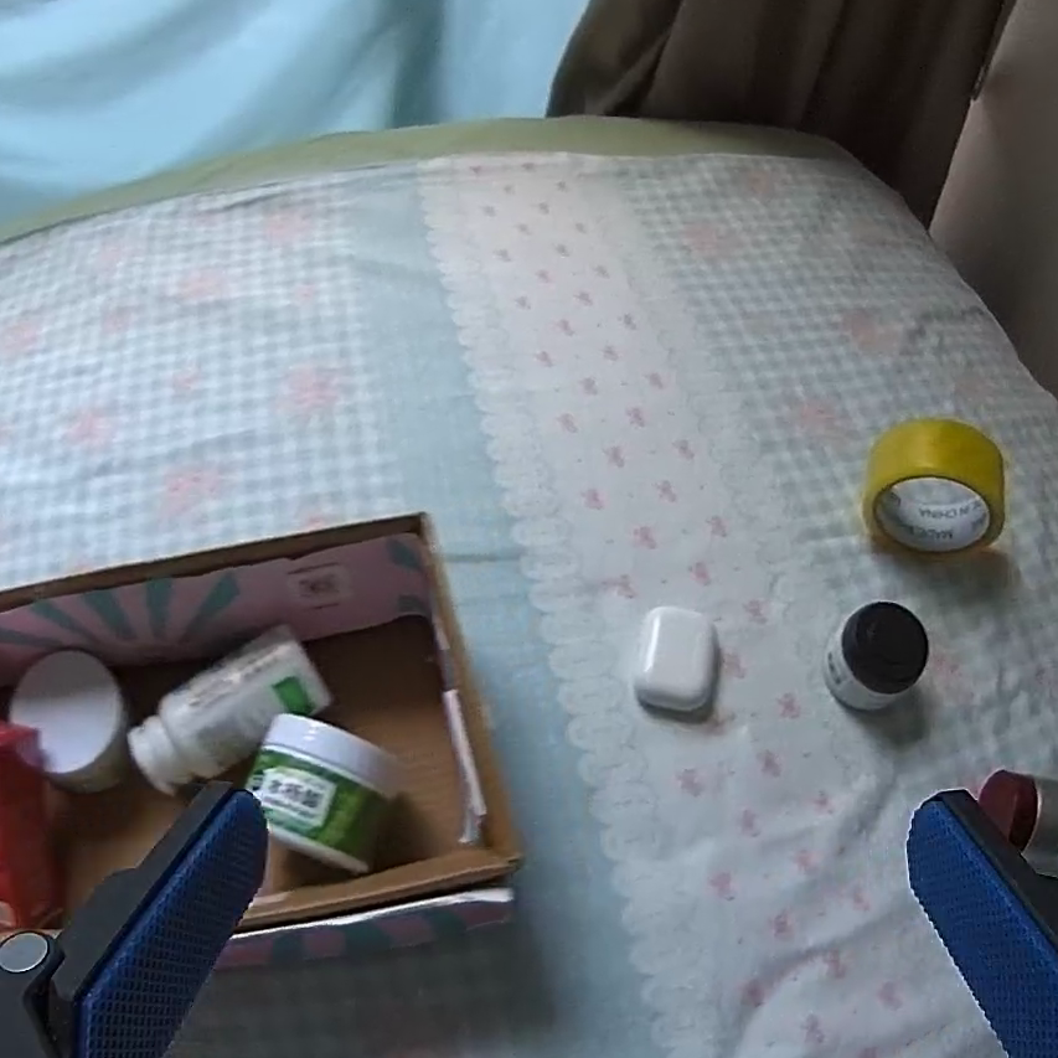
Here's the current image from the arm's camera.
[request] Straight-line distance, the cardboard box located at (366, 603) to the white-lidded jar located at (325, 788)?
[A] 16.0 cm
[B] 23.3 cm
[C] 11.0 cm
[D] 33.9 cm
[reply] C
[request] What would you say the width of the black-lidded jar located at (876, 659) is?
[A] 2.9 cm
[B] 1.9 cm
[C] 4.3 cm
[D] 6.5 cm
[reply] D
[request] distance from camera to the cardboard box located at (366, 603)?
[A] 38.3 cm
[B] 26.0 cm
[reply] A
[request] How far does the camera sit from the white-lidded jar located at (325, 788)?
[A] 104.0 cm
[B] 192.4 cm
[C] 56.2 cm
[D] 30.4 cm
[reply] D
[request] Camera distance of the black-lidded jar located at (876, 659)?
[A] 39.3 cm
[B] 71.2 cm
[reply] A
